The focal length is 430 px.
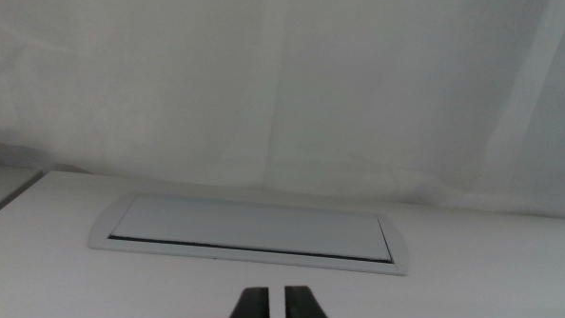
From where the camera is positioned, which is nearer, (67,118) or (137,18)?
(137,18)

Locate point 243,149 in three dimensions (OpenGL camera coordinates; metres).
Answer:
(-0.049, 0.012, -0.551)

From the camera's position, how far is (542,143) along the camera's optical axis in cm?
53.8

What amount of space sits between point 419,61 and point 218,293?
331 mm

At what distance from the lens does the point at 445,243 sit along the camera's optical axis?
48.3 cm

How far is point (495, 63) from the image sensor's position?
1.598ft

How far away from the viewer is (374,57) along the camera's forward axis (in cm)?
48.7

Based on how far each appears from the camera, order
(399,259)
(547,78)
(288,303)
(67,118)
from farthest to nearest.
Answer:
(67,118)
(547,78)
(399,259)
(288,303)

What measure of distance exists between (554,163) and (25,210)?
639 mm

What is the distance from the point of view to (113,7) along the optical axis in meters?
0.479

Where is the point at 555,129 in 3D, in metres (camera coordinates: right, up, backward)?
(0.339, 0.036, -0.530)

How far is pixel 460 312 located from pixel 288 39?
0.326 metres

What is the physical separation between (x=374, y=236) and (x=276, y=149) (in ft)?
0.535

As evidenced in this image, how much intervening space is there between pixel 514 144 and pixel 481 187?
0.068 m

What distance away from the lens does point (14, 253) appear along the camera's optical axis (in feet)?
1.332

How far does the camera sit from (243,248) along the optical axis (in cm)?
44.8

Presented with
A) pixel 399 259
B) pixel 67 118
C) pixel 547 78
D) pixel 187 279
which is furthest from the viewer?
pixel 67 118

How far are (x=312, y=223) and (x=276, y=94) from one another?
0.518 ft

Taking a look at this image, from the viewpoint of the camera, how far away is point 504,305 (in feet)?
1.298

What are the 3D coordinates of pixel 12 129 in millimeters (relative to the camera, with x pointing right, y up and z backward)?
(-347, 37, -564)

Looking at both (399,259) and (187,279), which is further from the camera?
(399,259)

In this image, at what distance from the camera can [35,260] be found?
15.74 inches
